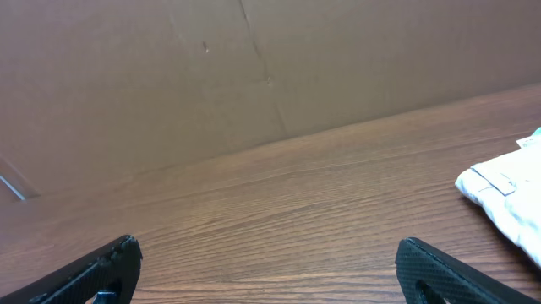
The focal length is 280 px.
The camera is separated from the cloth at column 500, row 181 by 278 millimeters.
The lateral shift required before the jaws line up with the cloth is 238 millimeters right.
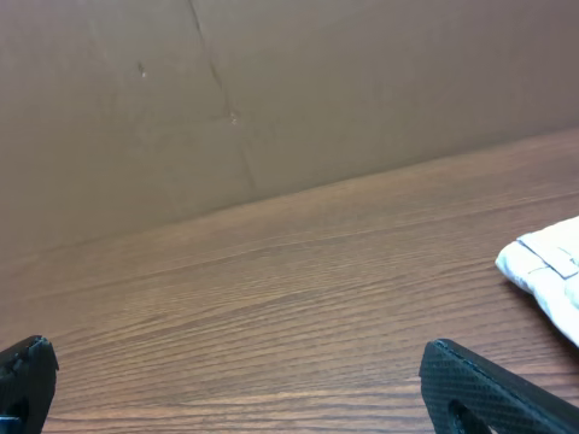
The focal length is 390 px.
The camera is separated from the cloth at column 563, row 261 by 279 millimeters.
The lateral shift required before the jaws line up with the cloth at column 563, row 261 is 234 millimeters right.
